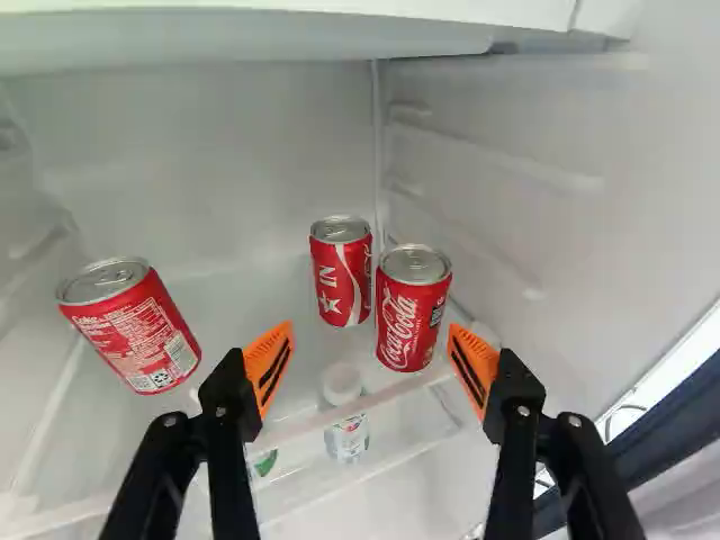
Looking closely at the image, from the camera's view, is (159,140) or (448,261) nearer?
(448,261)

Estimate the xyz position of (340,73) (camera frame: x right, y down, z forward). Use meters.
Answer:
(-0.039, -0.253, 0.320)

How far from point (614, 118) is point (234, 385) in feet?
0.782

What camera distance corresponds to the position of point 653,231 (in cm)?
14.0

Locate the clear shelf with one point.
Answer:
[237,297]

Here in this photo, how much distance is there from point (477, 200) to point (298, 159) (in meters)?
0.237

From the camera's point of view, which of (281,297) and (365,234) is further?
(281,297)

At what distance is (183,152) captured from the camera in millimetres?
299

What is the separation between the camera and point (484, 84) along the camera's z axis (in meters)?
0.210

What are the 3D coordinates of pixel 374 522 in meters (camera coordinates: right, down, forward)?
(0.002, 0.401, 0.441)

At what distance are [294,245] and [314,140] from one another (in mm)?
151

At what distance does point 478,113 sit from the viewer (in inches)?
8.75

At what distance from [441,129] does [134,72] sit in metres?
0.309

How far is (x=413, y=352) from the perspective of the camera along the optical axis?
0.223 m

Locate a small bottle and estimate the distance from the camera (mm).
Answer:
(350, 437), 297 mm

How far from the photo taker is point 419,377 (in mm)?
244

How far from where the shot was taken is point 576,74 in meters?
0.152

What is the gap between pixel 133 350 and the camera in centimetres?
18.7

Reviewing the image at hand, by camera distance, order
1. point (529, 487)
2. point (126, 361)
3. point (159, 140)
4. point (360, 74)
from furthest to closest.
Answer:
point (360, 74) > point (159, 140) > point (126, 361) > point (529, 487)
